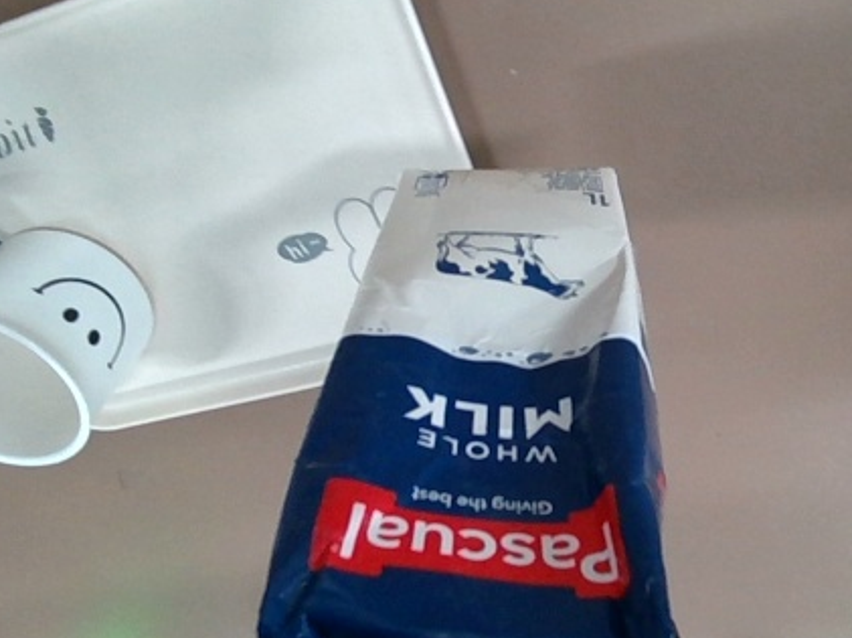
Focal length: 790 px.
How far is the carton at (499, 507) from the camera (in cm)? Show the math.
True size ≈ 6.8 cm
Endpoints: (284, 507), (660, 507)
Apparent size = 660 − 284 = 376 px
Depth = focal length × true size / apparent size = 790 × 6.8 / 376 = 14.3 cm
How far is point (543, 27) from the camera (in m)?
0.34
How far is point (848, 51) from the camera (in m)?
0.33
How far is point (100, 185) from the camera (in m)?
0.39
